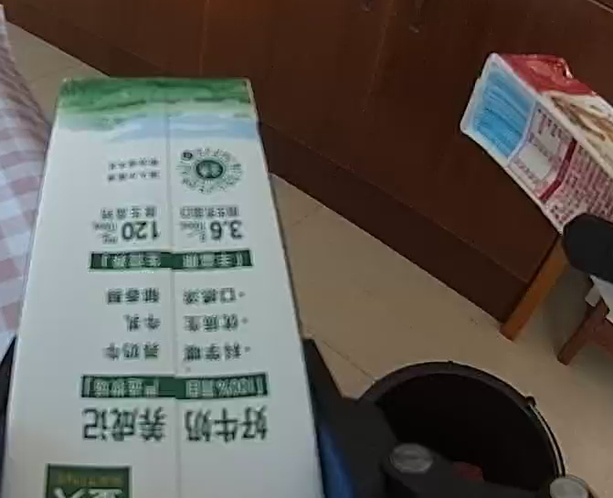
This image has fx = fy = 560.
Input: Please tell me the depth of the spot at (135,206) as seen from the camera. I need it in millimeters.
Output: Approximately 115 mm.
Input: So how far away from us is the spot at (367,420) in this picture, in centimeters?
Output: Around 9.3 cm.
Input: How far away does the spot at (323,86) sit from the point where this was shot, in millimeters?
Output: 962 mm, roughly.
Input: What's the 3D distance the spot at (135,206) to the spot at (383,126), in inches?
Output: About 33.8 in, straight-line.
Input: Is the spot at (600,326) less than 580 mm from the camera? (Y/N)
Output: N
